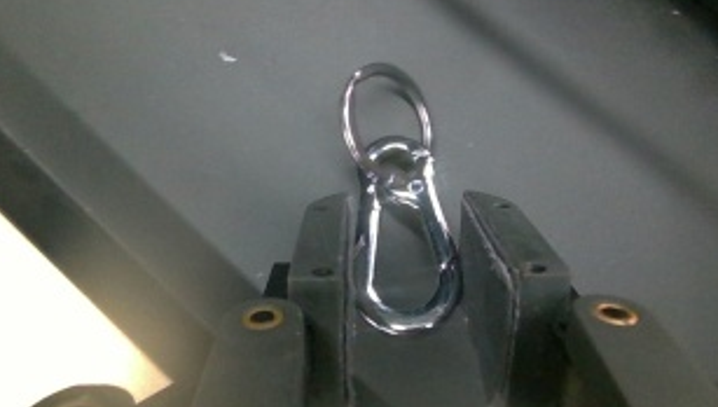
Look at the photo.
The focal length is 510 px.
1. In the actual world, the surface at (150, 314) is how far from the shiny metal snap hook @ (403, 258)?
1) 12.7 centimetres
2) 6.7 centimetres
2
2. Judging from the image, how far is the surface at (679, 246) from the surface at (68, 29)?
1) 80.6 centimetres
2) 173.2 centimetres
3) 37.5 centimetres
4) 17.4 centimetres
4
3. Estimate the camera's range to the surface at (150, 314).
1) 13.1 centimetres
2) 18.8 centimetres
1
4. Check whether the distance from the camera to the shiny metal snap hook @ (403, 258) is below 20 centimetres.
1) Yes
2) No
1
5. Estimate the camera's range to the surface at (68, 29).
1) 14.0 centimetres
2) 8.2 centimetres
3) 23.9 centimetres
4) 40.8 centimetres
1
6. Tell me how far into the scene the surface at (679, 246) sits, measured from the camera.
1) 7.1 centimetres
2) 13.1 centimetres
2
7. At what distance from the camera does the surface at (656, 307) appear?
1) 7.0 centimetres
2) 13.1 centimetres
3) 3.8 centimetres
2
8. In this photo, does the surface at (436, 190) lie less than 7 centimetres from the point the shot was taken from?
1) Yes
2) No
2
